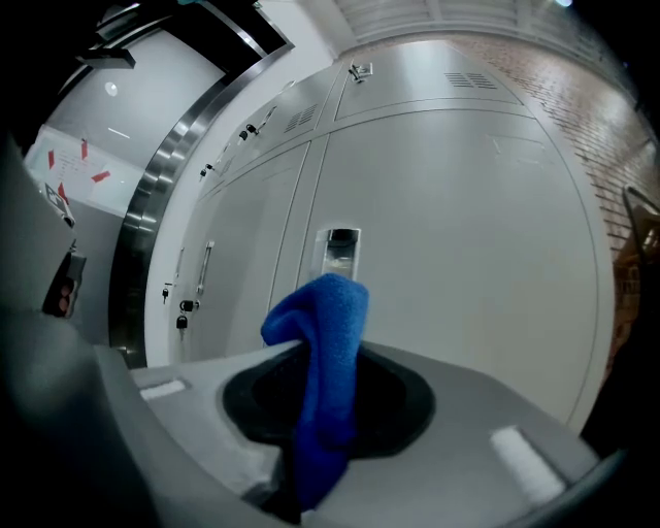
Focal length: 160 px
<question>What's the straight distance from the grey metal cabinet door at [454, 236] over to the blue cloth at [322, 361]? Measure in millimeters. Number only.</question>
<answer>123</answer>
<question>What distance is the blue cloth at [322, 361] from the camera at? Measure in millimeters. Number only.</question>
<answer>86</answer>
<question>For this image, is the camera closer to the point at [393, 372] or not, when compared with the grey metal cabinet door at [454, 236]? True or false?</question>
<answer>True</answer>
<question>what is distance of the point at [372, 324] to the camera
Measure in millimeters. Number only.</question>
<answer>111</answer>
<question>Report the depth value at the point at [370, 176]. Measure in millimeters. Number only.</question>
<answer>137</answer>
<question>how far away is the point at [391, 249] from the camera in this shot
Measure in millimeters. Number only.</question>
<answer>116</answer>
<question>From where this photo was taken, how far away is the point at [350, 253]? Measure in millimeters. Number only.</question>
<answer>132</answer>
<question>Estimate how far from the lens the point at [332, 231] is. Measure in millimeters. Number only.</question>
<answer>144</answer>
